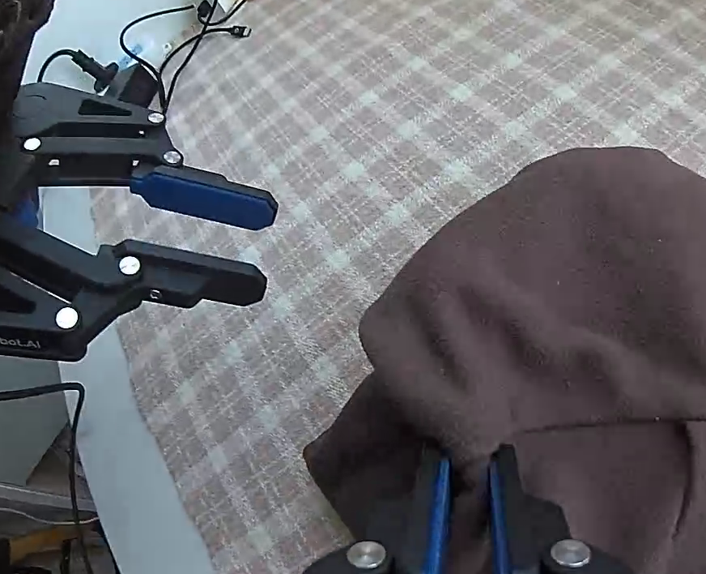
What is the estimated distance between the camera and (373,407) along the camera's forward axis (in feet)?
0.502

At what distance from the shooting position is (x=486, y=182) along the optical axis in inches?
9.83

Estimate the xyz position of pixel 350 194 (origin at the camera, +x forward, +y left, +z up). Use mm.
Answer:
(284, 3, 53)

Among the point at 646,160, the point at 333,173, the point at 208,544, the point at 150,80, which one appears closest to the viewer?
the point at 646,160

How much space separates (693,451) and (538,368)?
0.050 m

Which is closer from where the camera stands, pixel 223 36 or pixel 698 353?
pixel 698 353

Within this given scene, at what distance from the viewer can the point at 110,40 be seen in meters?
0.433

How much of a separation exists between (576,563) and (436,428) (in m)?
0.059

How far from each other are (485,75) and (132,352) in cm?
28.7

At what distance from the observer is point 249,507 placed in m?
0.228

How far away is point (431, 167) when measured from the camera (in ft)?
0.883

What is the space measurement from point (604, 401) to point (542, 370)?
0.78 inches

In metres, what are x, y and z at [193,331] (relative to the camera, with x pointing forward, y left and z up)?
(0.292, 0.098, -0.025)

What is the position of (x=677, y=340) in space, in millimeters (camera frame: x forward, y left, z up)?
(120, -92, -14)

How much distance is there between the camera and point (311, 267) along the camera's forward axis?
0.273 metres

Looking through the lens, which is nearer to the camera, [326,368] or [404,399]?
[404,399]

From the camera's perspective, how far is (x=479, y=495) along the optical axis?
0.360 ft

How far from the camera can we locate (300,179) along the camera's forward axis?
0.307 metres

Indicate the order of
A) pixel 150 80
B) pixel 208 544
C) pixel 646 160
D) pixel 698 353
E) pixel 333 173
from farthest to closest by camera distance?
pixel 150 80 → pixel 333 173 → pixel 208 544 → pixel 646 160 → pixel 698 353

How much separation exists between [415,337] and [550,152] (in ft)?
0.522

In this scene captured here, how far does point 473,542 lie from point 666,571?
0.055 meters

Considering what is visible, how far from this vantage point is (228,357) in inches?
10.69
